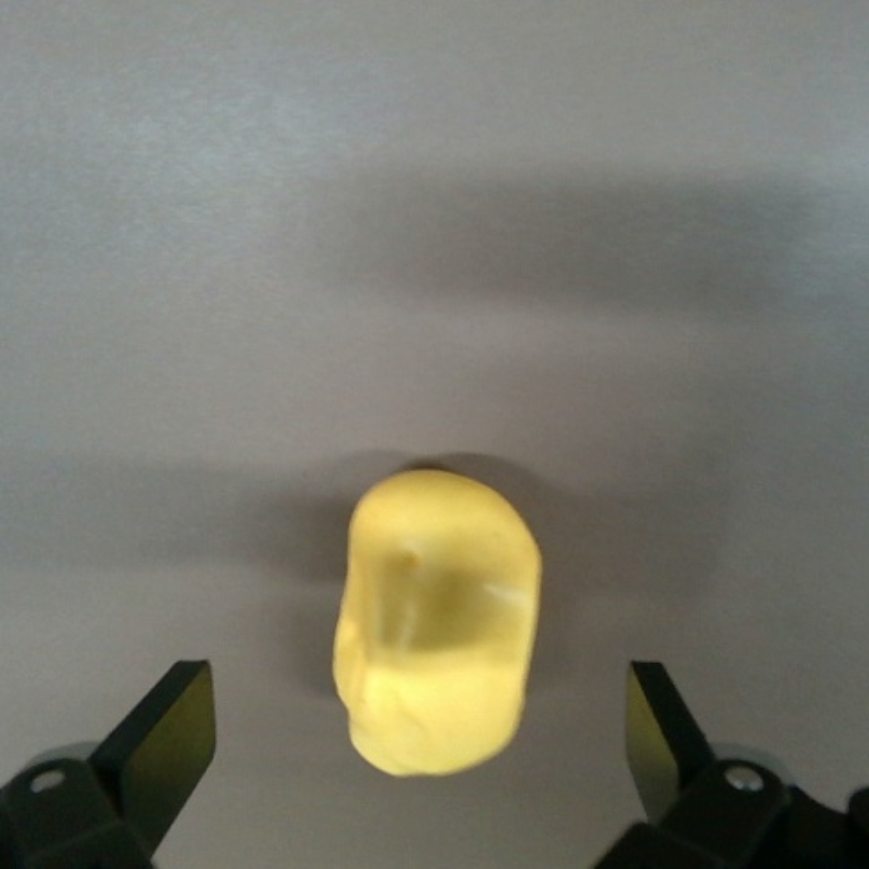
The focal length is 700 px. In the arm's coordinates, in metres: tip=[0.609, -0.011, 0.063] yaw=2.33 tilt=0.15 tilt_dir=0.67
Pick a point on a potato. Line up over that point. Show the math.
Potato: at (439, 618)
Going straight down, the gripper lands at: (423, 692)
Error right in the image ≈ 0.004 m
Error up in the image ≈ 0.019 m
Image right, in the arm's axes = (cos(yaw), sin(yaw)) = (cos(2.33), sin(2.33)) = (-0.688, 0.725)
Image up, in the arm's axes = (-sin(yaw), cos(yaw)) = (-0.725, -0.688)
Move = error right × image right + error up × image up = 0.004 × (-0.688, 0.725) + 0.019 × (-0.725, -0.688) = (-0.017, -0.010) m
Target = tip + move = (0.609, -0.011) + (-0.017, -0.010) = (0.592, -0.021) m
Distance to move = √((-0.017)² + (-0.010)²) = 0.01972 m
Lined up to begin with (within 0.02 m)? 0.01972 < 0.02, so yes
